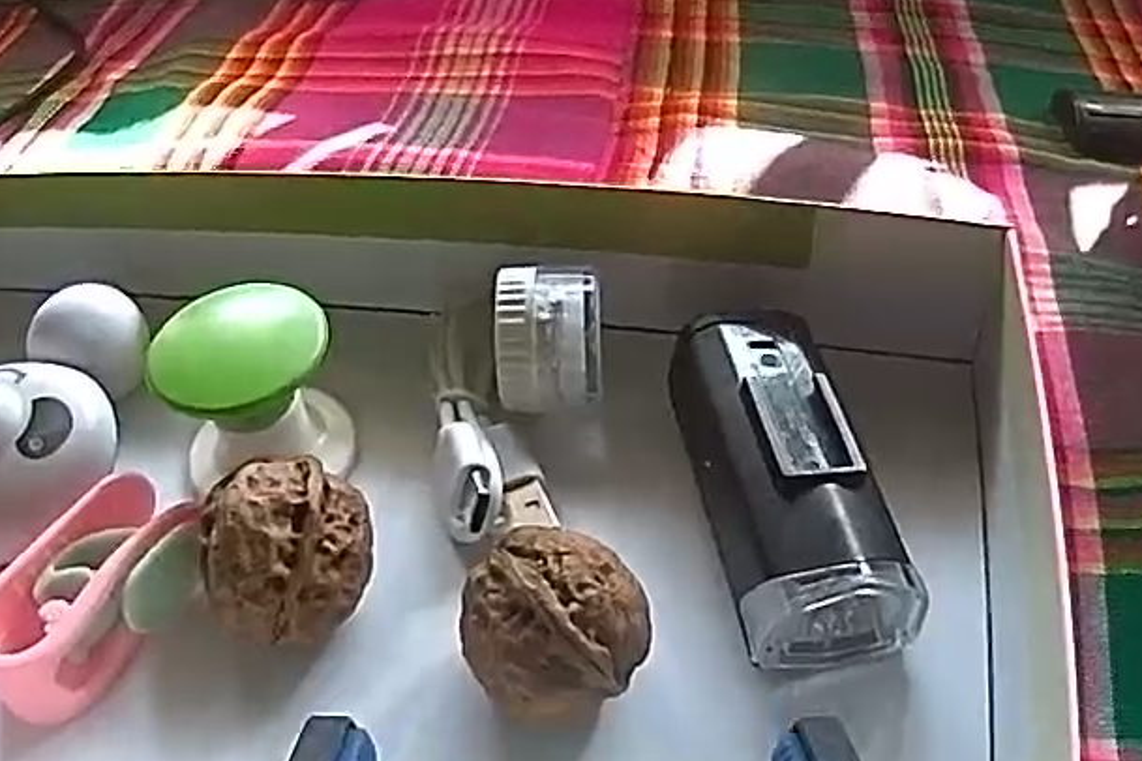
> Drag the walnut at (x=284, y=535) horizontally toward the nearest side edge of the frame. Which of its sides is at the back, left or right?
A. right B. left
A
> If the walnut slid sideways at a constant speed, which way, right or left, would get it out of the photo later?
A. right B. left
A
